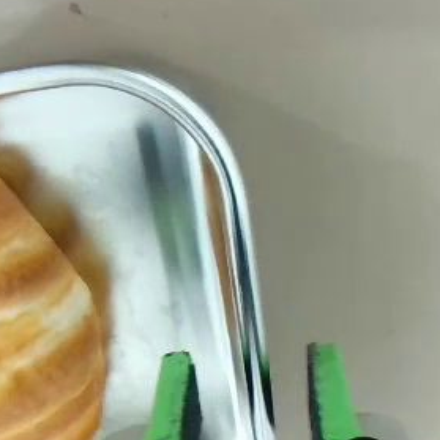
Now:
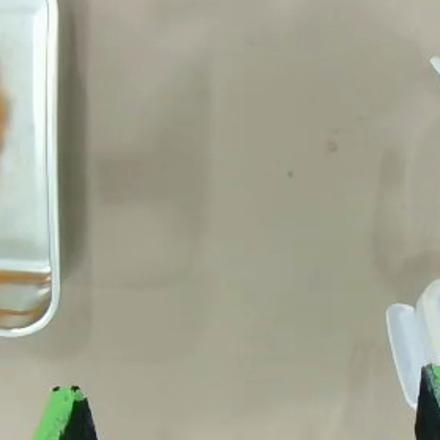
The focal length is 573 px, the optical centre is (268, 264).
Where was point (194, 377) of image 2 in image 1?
out of view
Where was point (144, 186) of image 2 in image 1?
[363, 360]
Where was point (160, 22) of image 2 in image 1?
[378, 113]
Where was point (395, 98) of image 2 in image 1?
out of view
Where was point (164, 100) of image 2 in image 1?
[394, 238]
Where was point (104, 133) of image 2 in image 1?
[296, 301]
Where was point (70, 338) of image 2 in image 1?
out of view
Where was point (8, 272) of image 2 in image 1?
out of view
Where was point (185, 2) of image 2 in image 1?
[420, 72]
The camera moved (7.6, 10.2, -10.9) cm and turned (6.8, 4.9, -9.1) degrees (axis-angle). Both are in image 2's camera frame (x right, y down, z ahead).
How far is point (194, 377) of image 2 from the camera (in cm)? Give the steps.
Same point in image 1: out of view, so can't triangulate
Depth ≈ 35.5 cm
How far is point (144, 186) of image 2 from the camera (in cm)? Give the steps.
Same point in image 1: (363, 360)
Lens distortion: small
With the camera's turn undone = (363, 360) rotated by (-6.8, -4.9, 9.1) degrees = (293, 441)
Shift in y = 441 - 186 = 255 px
Pixels from centre = 441 - 264 = 177 px
Depth = (focal length × move down - pixels from centre × move ahead) / shift = (573 × 10.2 - 177 × (-10.9)) / 255 = (5844.6 - (-1929.3)) / 255 = 7773.9 / 255 = 30.5 cm
